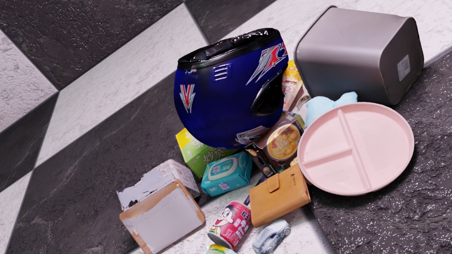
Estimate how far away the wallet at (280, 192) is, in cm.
91.1
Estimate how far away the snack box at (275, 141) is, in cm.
99.0
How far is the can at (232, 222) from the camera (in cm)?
93.9
